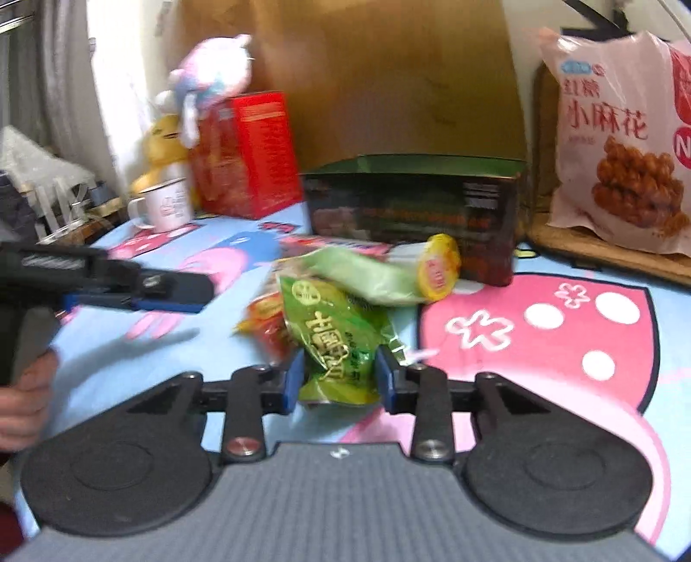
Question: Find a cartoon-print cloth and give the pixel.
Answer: <562, 337>

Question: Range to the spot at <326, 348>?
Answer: About 5.2 inches.

